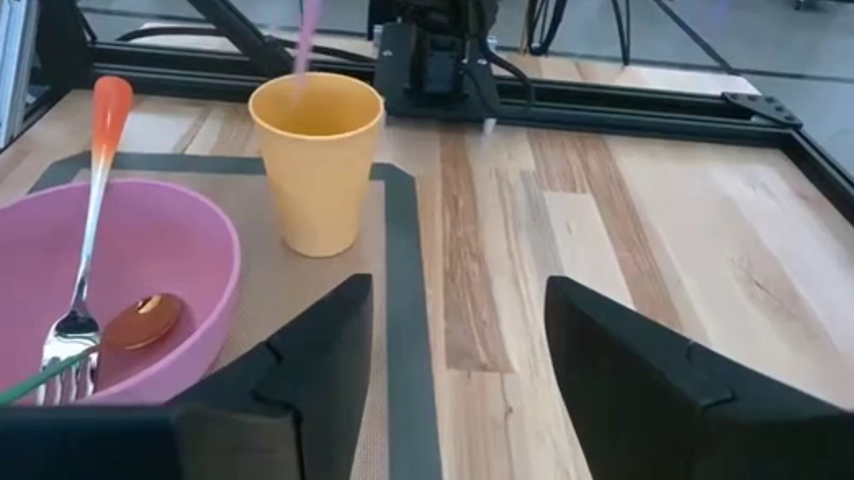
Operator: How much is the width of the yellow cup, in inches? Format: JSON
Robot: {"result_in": 2.7}
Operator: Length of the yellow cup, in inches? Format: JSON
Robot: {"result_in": 4.6}
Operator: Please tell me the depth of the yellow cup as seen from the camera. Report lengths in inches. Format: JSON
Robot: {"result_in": 11.9}
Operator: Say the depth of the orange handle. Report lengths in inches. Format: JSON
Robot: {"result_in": 11.2}
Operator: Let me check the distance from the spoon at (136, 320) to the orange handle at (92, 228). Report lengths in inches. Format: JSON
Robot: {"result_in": 2.2}
